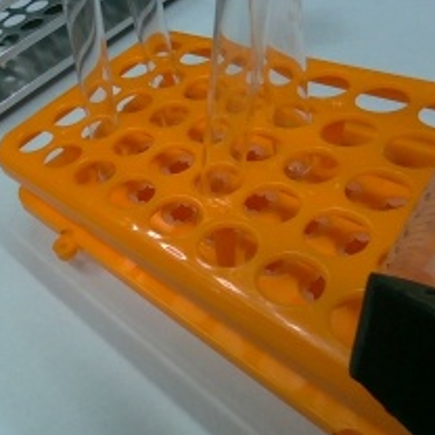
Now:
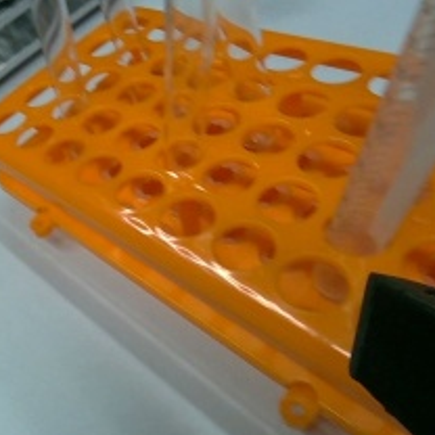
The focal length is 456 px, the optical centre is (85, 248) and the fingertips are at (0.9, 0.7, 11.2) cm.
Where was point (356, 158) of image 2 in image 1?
[413, 190]
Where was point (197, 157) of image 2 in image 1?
[235, 184]
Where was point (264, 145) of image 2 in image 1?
[305, 173]
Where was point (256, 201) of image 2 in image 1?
[301, 232]
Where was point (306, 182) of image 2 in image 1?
[355, 214]
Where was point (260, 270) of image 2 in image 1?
[309, 307]
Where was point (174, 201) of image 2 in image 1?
[210, 229]
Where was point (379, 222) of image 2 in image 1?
out of view
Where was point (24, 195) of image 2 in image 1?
[47, 216]
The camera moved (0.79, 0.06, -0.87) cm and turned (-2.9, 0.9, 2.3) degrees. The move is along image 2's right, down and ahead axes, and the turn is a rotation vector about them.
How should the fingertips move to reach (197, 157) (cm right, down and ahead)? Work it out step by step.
Same point in image 1: (235, 184)
Lens distortion: small
With the camera's turn undone = (235, 184) rotated by (2.9, -0.9, -2.3) degrees = (225, 155)
Shift in x = 225 - 197 = 28 px
Pixels from centre = 225 - 85 = 140 px
Depth = (focal length * move right - pixels from centre * move ahead) / shift = (456 * 0.79 - 140 * (-0.87)) / 28 = (360.24 - (-121.8)) / 28 = 482.04 / 28 = 17.2 cm
Right of the camera = (x - centre x) * depth / focal length = (197 - 85) * 17.2 / 456 = 4.2 cm
Down from the camera = (y - centre y) * depth / focal length = (157 - 248) * 17.2 / 456 = -3.4 cm
From the fingertips = (right, down, depth) - fingertips = (4.2, -3.4, 17.2) - (0.9, 0.7, 11.2) = (3.3, -4.1, 6.0) cm
Between the fingers? no
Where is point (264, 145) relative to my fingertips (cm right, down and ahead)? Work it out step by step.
Same point in image 1: (305, 173)
Lens distortion: small
With the camera's turn undone = (305, 173) rotated by (2.9, -0.9, -2.3) degrees = (295, 141)
Shift in x = 295 - 264 = 31 px
Pixels from centre = 295 - 85 = 210 px
Depth = (focal length * move right - pixels from centre * move ahead) / shift = (456 * 0.79 - 210 * (-0.87)) / 31 = (360.24 - (-182.7)) / 31 = 542.94 / 31 = 17.5 cm
Right of the camera = (x - centre x) * depth / focal length = (264 - 85) * 17.5 / 456 = 6.9 cm
Down from the camera = (y - centre y) * depth / focal length = (145 - 248) * 17.5 / 456 = -4.0 cm
From the fingertips = (right, down, depth) - fingertips = (6.9, -4.0, 17.5) - (0.9, 0.7, 11.2) = (6.0, -4.7, 6.3) cm
Between the fingers? no
